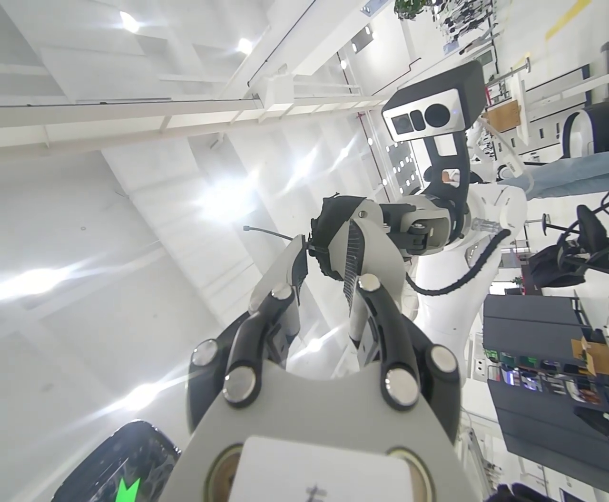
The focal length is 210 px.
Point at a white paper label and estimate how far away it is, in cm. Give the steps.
Position in the image: (276, 469)
Endpoints: (237, 469), (408, 469)
Size in the image = 408 - 237 = 171 px
Real size ≈ 3.6 cm
Distance from the camera = focal length · real size / size in the image = 210 · 3.6 / 171 = 4.4 cm
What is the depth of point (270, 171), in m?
5.259
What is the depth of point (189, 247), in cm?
422.5
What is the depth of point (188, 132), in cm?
406.7
